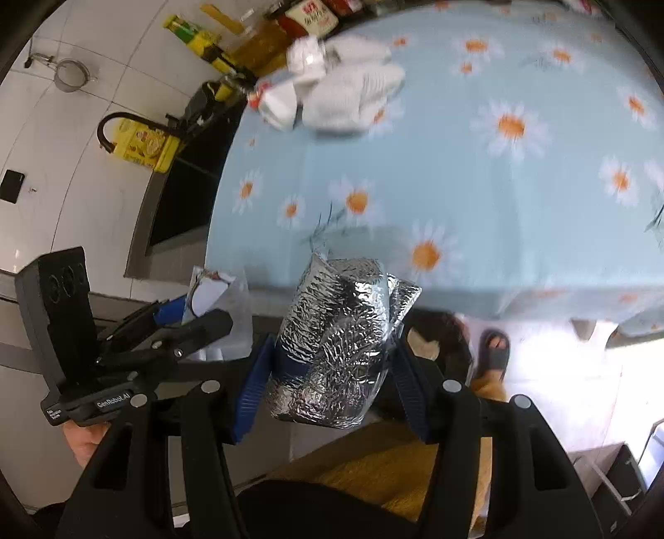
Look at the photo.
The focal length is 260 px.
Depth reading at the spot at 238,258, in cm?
It's 28.9 cm away.
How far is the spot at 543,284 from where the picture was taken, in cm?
Estimated at 11.7 cm.
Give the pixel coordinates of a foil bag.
340,339
